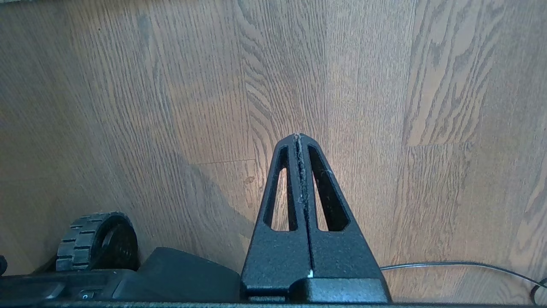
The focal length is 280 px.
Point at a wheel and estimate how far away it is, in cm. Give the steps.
Position in the image: (97, 246)
Opposite edges: (61, 241), (136, 240)
Apparent span = sqrt((136 - 61)^2 + (241 - 240)^2) = 75 px
Physical span: about 12.1 cm
Depth = focal length * physical span / apparent span = 280 * 12.1 / 75 = 45.2 cm
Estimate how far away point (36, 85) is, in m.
0.43
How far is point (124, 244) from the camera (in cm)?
49.3
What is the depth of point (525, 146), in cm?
46.5
